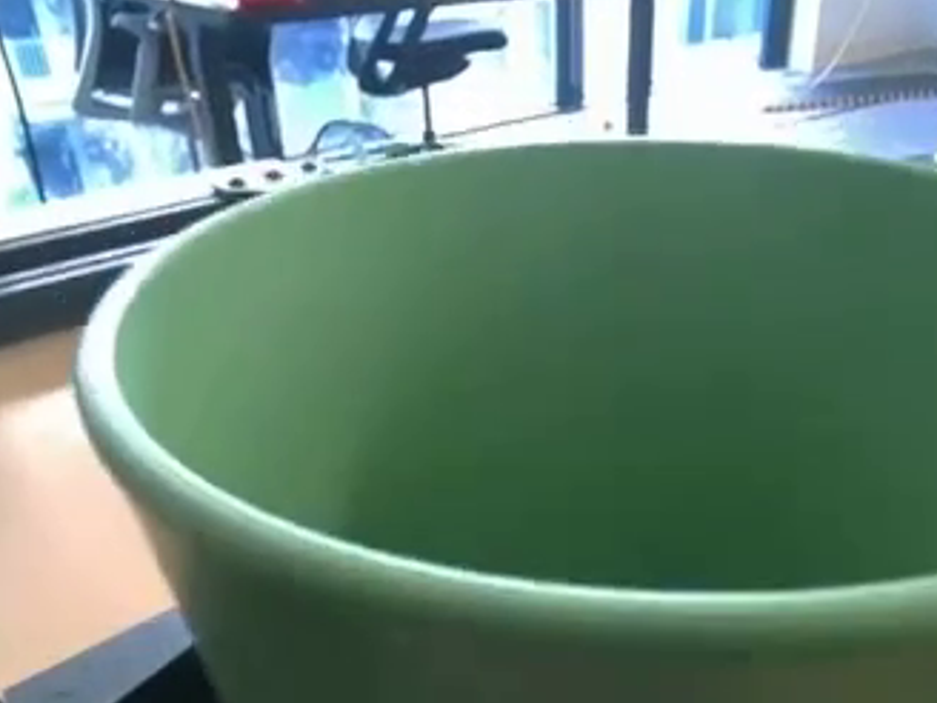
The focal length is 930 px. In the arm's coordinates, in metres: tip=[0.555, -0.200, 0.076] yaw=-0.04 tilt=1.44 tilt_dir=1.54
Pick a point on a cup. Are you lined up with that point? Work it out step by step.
Cup: pixel (681, 481)
Spot straight below the gripper: below the image
Gap right in the image ~ 0.009 m
Gap up in the image ~ 0.022 m
Image right, in the arm's axes = (cos(yaw), sin(yaw)) = (cos(-0.04), sin(-0.04)) = (0.999, -0.040)
Image up, in the arm's axes = (-sin(yaw), cos(yaw)) = (0.040, 0.999)
Move = gap right * image right + gap up * image up = 0.009 * (0.999, -0.040) + 0.022 * (0.040, 0.999) = (0.010, 0.022) m
Target = tip + move = (0.555, -0.200) + (0.010, 0.022) = (0.565, -0.178) m
Distance to move = sqrt(0.010**2 + 0.022**2) = 0.024 m
Lined up (within 0.02 m)? 0.024 >= 0.02, so no
